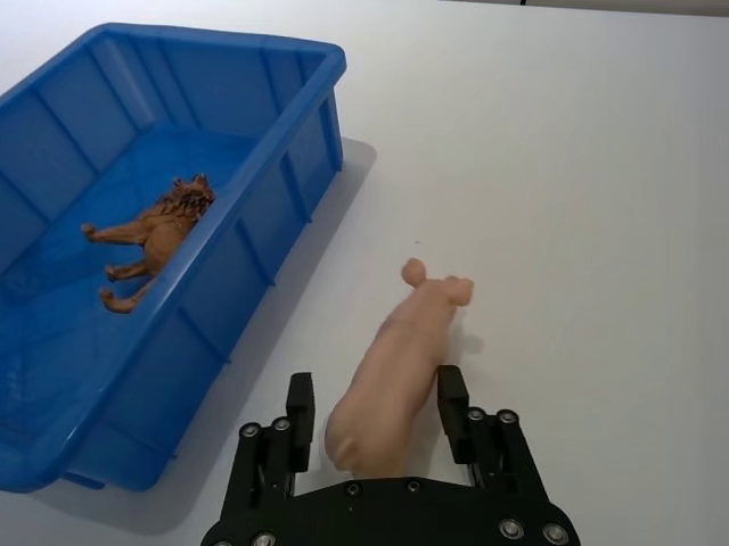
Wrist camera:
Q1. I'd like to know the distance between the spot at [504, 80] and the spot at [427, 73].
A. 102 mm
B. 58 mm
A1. B. 58 mm

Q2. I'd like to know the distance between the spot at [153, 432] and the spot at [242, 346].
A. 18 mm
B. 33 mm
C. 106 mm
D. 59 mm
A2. D. 59 mm

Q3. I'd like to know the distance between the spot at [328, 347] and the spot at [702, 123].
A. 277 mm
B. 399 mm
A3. A. 277 mm

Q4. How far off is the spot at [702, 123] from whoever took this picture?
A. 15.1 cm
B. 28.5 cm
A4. B. 28.5 cm

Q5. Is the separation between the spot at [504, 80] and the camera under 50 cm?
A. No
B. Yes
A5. B. Yes

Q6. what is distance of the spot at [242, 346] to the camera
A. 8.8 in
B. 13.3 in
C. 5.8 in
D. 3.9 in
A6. A. 8.8 in

